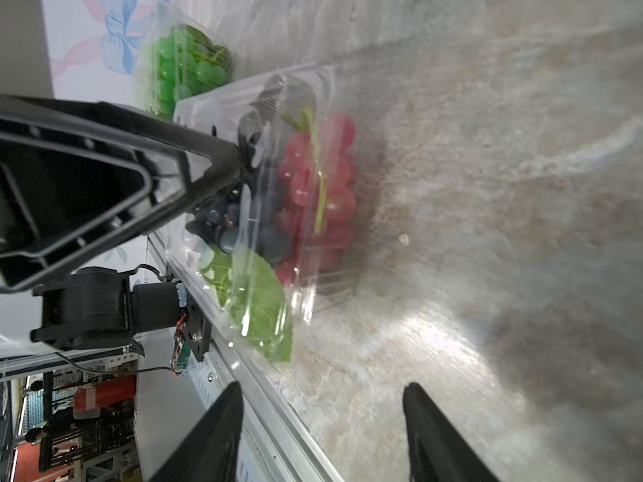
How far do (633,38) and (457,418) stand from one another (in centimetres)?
17.2

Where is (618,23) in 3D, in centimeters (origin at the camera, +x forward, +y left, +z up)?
(9.9, -11.4, 7.8)

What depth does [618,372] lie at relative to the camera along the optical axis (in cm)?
9.9

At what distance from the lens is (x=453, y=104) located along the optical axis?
146 mm

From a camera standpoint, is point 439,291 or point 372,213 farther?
point 372,213

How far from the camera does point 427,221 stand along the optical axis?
0.157 metres

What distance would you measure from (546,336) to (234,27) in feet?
1.402

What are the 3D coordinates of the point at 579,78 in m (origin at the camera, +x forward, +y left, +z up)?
(0.107, -0.107, 0.063)

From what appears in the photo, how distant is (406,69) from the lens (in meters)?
0.168

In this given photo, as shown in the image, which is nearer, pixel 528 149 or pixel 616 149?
pixel 616 149

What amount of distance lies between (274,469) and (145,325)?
24.7 centimetres

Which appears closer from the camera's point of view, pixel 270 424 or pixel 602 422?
pixel 602 422

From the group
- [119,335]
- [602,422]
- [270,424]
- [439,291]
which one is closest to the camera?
[602,422]

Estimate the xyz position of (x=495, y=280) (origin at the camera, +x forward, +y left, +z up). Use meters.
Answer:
(0.130, -0.086, -0.018)

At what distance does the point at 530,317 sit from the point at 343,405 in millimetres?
144

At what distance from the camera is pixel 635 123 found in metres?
0.096

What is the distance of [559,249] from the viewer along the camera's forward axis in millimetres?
112

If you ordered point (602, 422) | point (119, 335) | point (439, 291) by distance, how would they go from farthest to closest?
point (119, 335), point (439, 291), point (602, 422)

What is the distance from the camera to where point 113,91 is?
0.588 m

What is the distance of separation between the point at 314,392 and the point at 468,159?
20.3cm

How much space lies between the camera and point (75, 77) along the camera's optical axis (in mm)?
550

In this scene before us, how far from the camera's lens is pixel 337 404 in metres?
0.211

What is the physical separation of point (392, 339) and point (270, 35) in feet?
0.981
